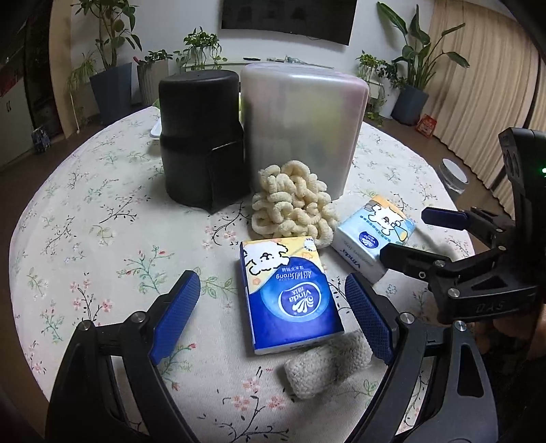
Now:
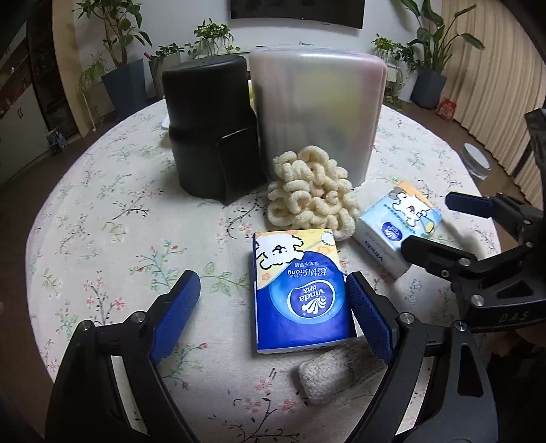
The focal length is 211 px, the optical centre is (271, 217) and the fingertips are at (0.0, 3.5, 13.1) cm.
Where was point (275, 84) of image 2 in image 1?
[264, 101]
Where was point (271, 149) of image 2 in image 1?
[256, 162]
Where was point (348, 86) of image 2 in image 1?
[331, 106]
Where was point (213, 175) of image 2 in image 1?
[201, 184]
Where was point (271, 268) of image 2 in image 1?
[260, 274]
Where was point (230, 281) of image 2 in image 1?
[216, 285]
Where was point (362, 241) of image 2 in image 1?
[339, 249]
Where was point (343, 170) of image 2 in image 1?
[323, 184]
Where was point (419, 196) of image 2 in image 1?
[393, 208]
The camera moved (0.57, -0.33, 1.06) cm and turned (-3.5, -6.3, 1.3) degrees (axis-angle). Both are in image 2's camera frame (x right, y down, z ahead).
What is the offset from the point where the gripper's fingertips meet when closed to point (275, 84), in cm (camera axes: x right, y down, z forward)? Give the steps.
In image 1: (264, 101)
Lens distortion: too large to triangulate
Depth by eye ≈ 12.2 cm
Right of the camera ≈ 0.3 cm
Down from the camera ≈ -9.0 cm
Offset = (right, down, depth) - fingertips = (0.3, -9.0, 12.2) - (0.0, 3.5, 13.1) = (0.3, -12.5, -0.9) cm
If I closed now, would that point be between the fingertips? no
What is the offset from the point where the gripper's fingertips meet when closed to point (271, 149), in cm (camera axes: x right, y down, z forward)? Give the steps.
In image 1: (256, 162)
Lens distortion: small
With the camera's turn undone = (256, 162) rotated by (3.5, 6.3, -1.3) degrees = (278, 148)
Parallax in x = 278 - 271 = 7 px, too small to triangulate
Depth by eye ≈ 16.9 cm
Right of the camera ≈ 0.0 cm
Down from the camera ≈ -5.7 cm
Offset = (right, down, depth) - fingertips = (0.0, -5.7, 16.9) - (0.0, 3.5, 13.1) = (0.0, -9.2, 3.8) cm
If I closed now, would that point be between the fingertips? no
